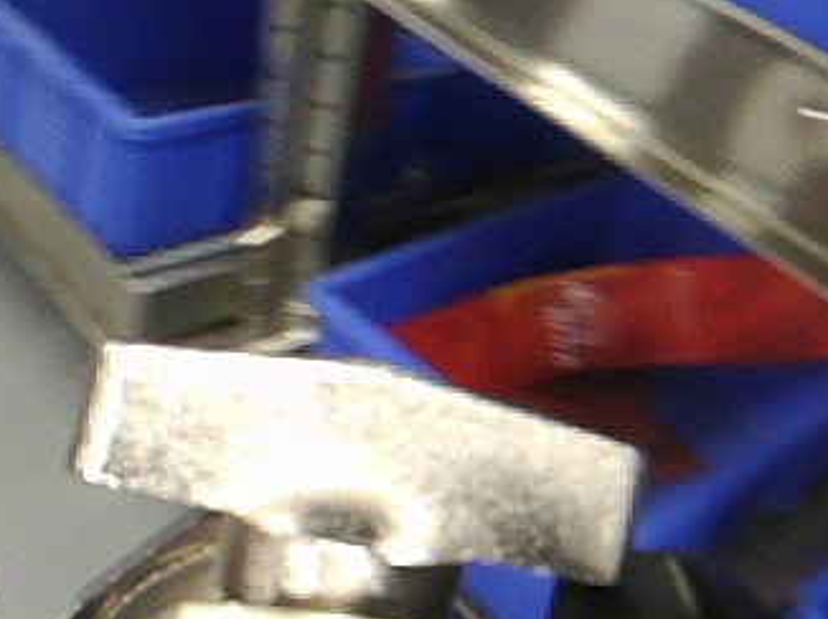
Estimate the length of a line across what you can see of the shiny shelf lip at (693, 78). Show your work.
Actual size: about 10.2 cm
Edges: (633, 171), (738, 9)
Size in pixels = sqrt((738 - 633)^2 + (171 - 9)^2) = 193 px
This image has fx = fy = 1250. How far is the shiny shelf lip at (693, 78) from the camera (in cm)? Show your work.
Depth = focal length * actual size / size in pixels = 1250 * 10.2 / 193 = 66.1 cm
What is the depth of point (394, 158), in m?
1.43
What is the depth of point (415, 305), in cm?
118.2
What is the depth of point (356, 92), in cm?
111.1
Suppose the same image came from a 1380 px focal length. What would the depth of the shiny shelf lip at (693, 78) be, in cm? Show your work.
Depth = focal length * actual size / size in pixels = 1380 * 10.2 / 193 = 72.9 cm
